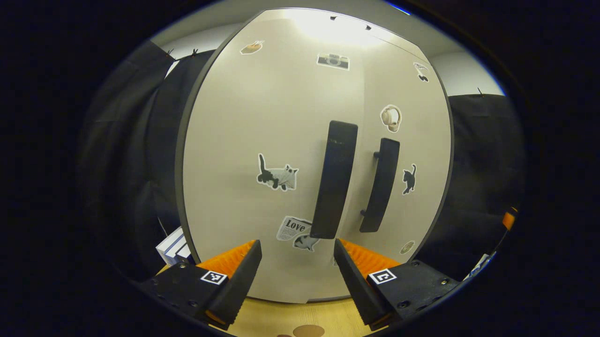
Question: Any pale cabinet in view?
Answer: yes

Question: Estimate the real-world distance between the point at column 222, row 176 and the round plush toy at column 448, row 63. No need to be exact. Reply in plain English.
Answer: I don't see the round plush toy anywhere in the frame.

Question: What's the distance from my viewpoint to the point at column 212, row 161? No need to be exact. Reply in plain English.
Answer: Estimated at 17 centimeters.

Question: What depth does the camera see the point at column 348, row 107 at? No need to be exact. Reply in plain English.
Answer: Roughly 18 centimeters from the viewpoint.

